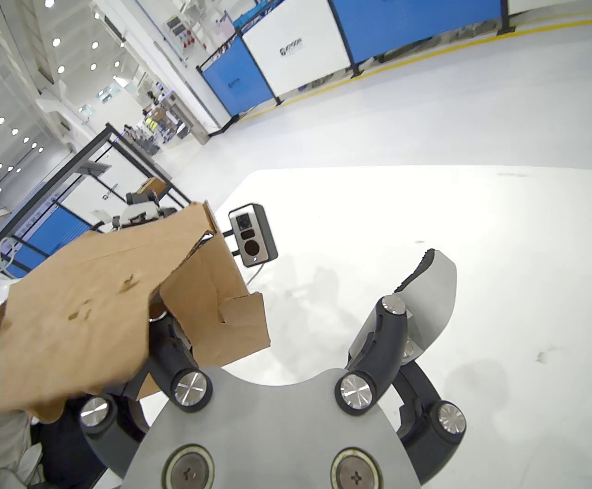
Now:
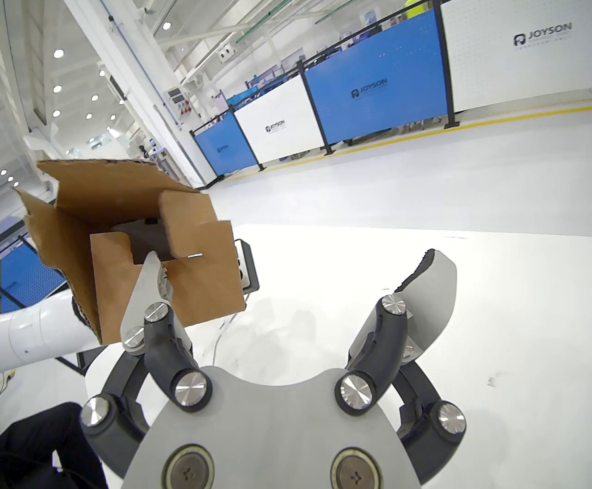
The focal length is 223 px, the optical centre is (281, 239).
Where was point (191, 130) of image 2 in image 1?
[198, 66]
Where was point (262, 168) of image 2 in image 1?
[279, 102]
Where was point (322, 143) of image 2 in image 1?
[347, 63]
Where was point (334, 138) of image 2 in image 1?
[362, 55]
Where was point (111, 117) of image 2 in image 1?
[115, 64]
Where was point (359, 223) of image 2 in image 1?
[390, 160]
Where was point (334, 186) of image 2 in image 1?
[361, 117]
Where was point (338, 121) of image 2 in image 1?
[365, 32]
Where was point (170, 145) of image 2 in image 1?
[178, 86]
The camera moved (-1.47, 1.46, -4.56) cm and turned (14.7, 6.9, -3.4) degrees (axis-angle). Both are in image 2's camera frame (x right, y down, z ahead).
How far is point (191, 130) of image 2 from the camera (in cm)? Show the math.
Match in image 1: (198, 66)
Lens distortion: too large to triangulate
Depth ≈ 381.7 cm
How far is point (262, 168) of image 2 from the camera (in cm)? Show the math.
Match in image 1: (279, 102)
Lens distortion: small
Corrected for the turn = (279, 102) rotated by (-14.7, -6.9, 3.4) degrees = (259, 170)
Disparity in x = 259 - 262 = -3 px, too small to triangulate
Depth ≈ 385.9 cm
